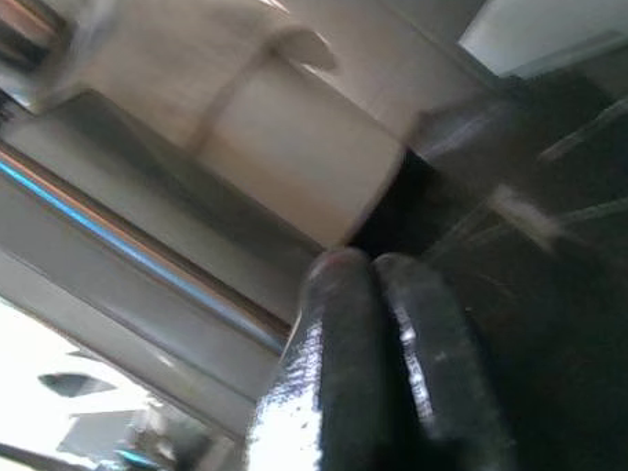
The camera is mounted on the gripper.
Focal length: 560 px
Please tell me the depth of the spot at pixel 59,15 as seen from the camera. 37.5 cm
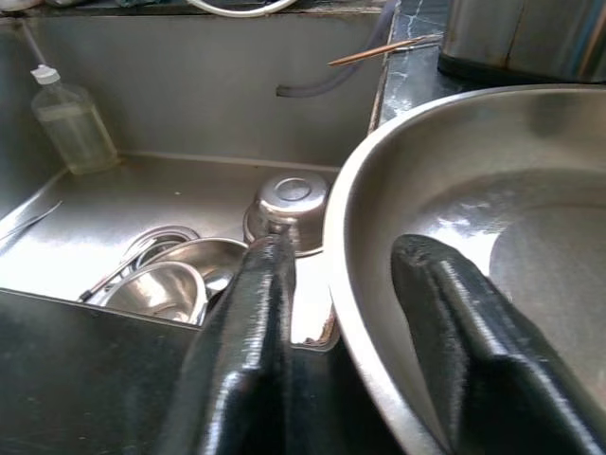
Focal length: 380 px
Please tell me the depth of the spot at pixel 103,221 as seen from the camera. 54.8 cm
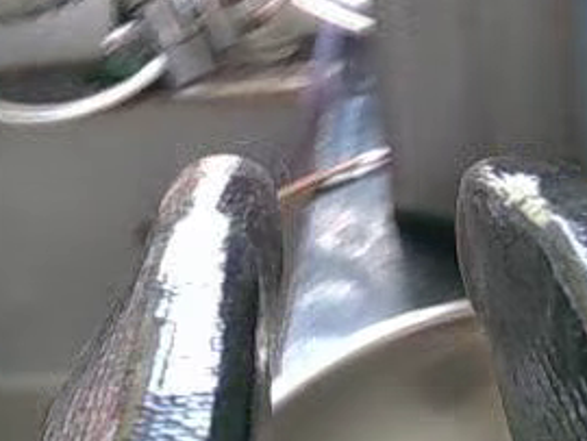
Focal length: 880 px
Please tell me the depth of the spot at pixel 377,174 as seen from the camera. 38.8 cm
